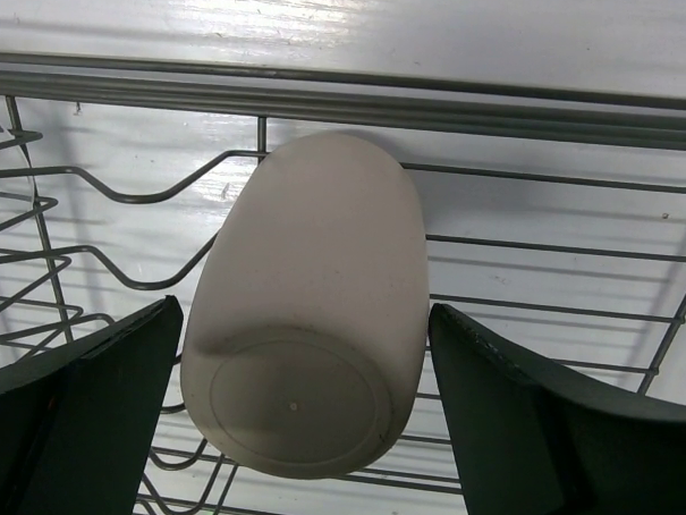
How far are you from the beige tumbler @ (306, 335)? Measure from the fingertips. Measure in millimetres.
60 mm
